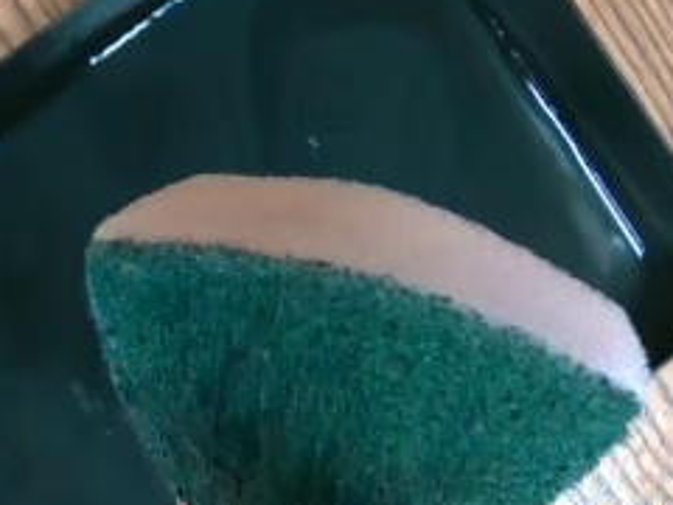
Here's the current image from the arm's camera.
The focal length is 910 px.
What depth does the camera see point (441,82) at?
approximately 308 millimetres
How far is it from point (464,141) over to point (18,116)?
approximately 145 millimetres
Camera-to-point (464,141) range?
approximately 310 millimetres
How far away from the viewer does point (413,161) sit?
approximately 307 millimetres
